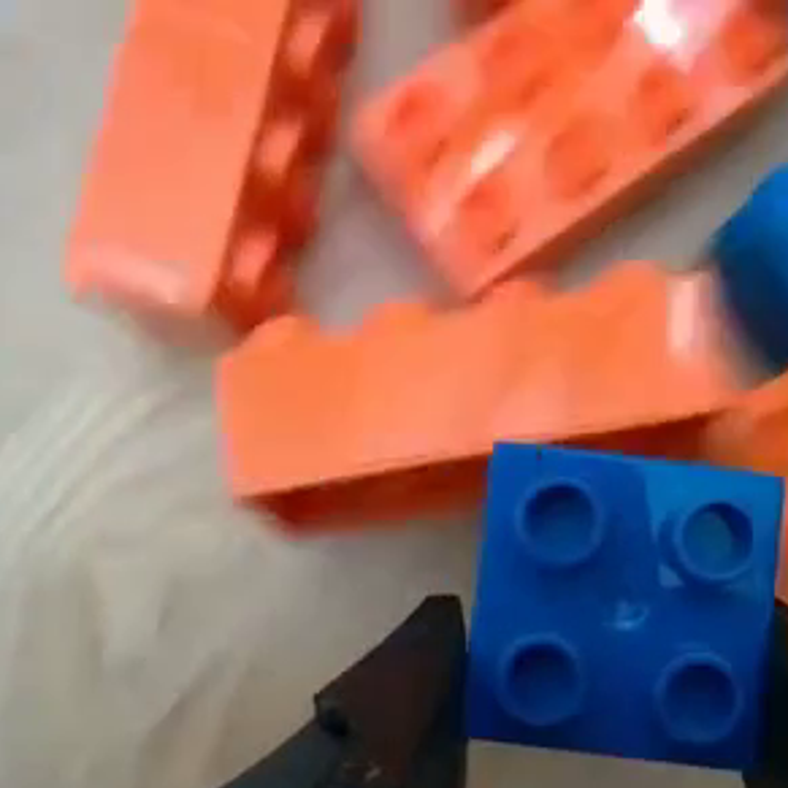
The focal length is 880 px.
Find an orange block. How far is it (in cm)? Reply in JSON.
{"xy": [217, 120], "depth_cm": 11.3}
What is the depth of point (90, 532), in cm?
14.0
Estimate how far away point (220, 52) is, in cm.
11.3
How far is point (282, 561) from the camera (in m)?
0.142
